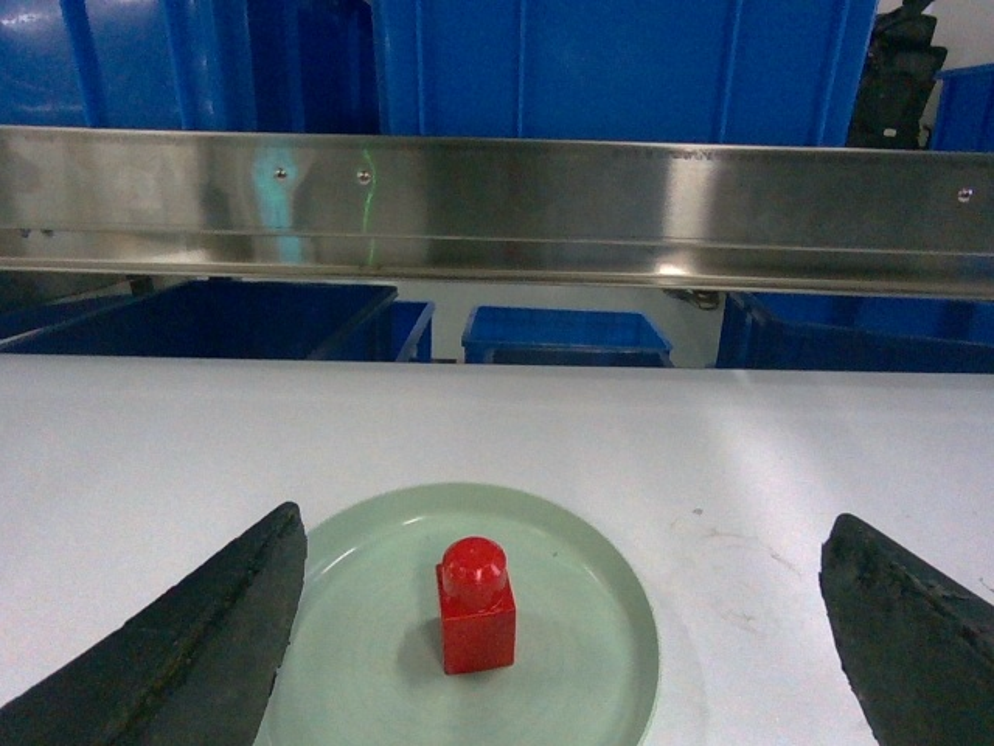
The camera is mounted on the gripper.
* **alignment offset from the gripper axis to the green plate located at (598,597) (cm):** right by 3.6, then down by 17.1
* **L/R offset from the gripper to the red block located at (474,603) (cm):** left by 2.2
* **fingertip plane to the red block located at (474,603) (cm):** 9.5
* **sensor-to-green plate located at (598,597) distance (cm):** 30.3
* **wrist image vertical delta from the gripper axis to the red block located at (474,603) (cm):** down by 13.0
